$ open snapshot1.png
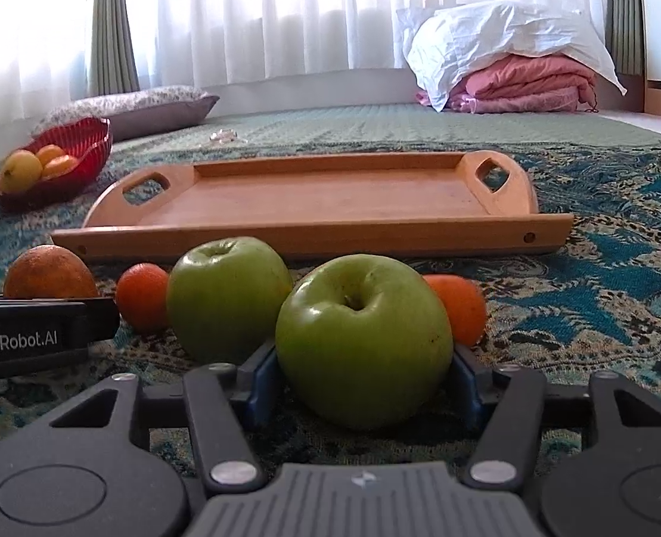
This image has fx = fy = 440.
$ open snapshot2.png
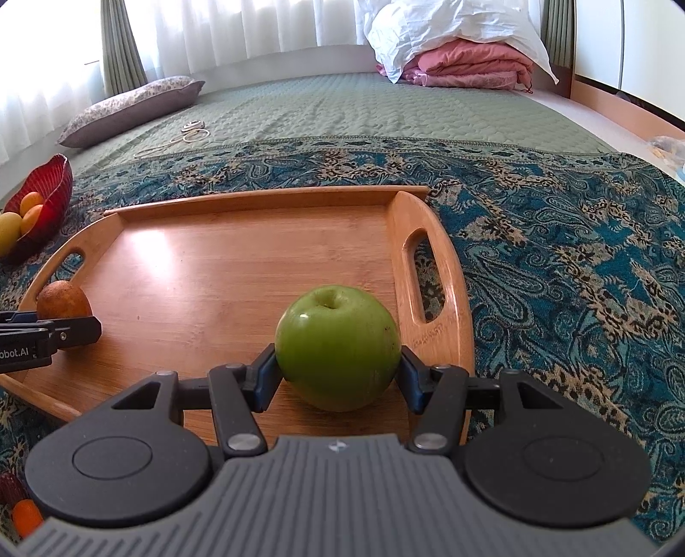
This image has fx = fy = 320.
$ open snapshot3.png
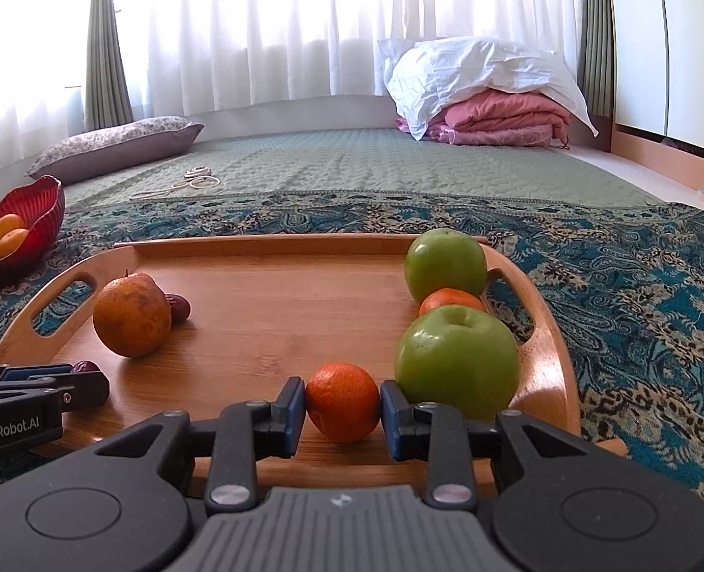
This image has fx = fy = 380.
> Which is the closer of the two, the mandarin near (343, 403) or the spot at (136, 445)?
the spot at (136, 445)
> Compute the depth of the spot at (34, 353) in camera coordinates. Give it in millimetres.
~197 mm
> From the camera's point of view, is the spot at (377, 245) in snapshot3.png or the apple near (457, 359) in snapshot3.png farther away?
the spot at (377, 245) in snapshot3.png
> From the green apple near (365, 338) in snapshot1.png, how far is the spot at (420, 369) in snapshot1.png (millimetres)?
~17 mm
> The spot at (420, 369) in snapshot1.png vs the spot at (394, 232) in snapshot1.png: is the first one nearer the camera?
yes
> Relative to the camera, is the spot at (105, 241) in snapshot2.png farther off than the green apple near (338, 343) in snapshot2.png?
yes
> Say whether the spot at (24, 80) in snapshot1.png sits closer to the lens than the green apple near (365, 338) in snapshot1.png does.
no
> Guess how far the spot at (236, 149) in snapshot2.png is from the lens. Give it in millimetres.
~491 mm
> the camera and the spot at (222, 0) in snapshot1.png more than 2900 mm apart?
no
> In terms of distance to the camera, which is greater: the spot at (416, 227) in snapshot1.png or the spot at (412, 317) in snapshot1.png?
the spot at (416, 227) in snapshot1.png
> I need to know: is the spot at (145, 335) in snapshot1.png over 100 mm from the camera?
yes
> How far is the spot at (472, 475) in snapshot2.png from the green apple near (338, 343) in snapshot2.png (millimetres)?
~69 mm
